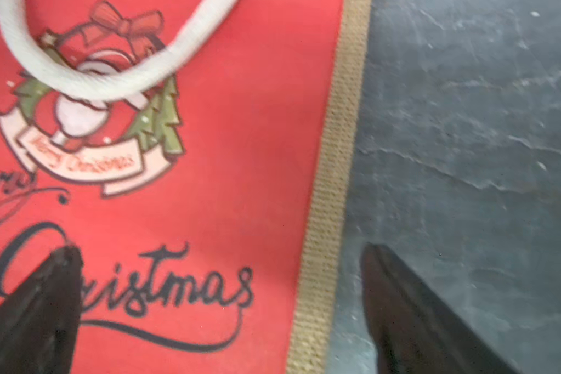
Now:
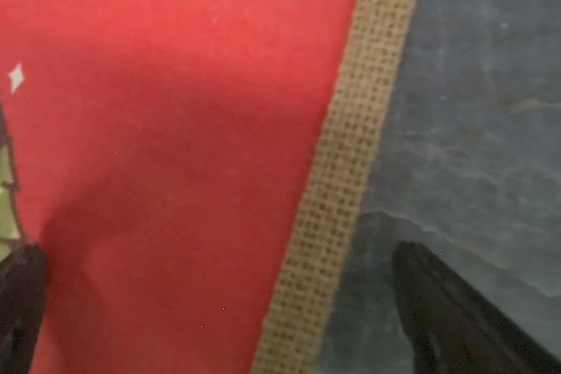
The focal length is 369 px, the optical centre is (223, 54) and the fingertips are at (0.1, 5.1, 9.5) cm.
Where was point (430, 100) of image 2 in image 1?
[397, 86]
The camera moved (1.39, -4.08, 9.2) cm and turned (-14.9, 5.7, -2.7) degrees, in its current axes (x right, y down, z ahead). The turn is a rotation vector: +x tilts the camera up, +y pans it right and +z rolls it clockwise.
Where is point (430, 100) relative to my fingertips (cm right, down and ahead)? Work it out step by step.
Same point in image 1: (397, 86)
Lens distortion: small
With the camera's turn undone = (397, 86) rotated by (14.9, -5.7, 2.7) degrees = (356, -3)
Parallax in y = -3 − 100 = -103 px
Pixels from centre = -3 − 54 = -57 px
Depth = (focal length × move down − pixels from centre × move ahead) ÷ parallax = (369 × (-4.08) − (-57) × 9.2) ÷ (-103) = (-1505.52 − (-524.4)) ÷ (-103) = -981.12 ÷ (-103) = 9.5 cm
Right of the camera = (x − centre x) × depth ÷ focal length = (430 − 223) × 9.5 ÷ 369 = 5.3 cm
Down from the camera = (y − centre y) × depth ÷ focal length = (100 − 54) × 9.5 ÷ 369 = 1.2 cm
From the fingertips = (right, down, depth) − fingertips = (5.3, 1.2, 9.5) − (0.1, 5.1, 9.5) = (5.2, -3.9, 0.0) cm
Between the fingers? no
